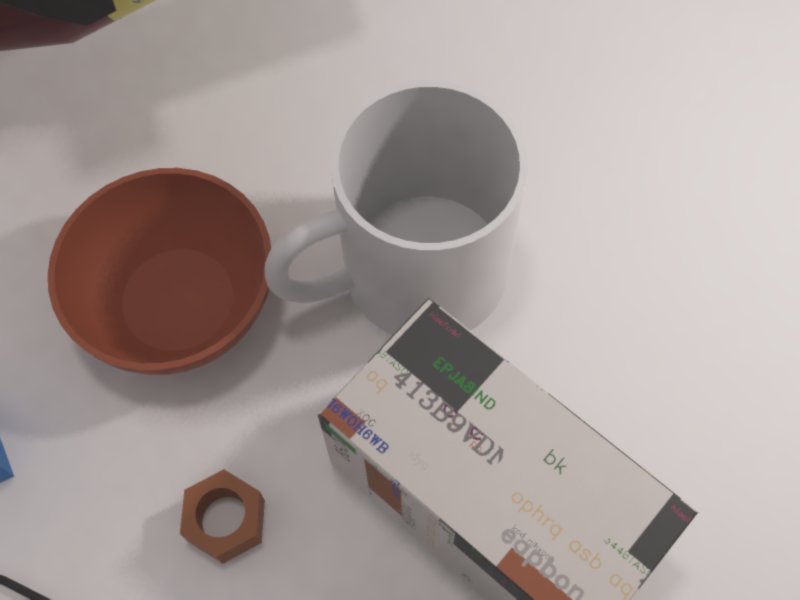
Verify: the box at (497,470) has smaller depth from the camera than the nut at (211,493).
yep
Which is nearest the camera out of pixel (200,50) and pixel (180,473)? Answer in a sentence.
Pixel (180,473) is nearer the lens.
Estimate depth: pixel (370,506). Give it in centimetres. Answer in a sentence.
Pixel (370,506) sits about 46.0 cm away.
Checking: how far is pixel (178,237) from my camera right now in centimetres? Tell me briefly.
Looks like 50.6 cm.
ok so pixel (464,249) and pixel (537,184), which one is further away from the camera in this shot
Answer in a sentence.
Pixel (537,184) lies farther out.
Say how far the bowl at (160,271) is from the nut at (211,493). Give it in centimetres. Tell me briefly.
Around 11.4 cm.
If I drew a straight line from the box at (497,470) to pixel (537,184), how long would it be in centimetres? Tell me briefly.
~18.2 cm
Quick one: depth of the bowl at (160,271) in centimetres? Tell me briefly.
Around 50.3 cm.
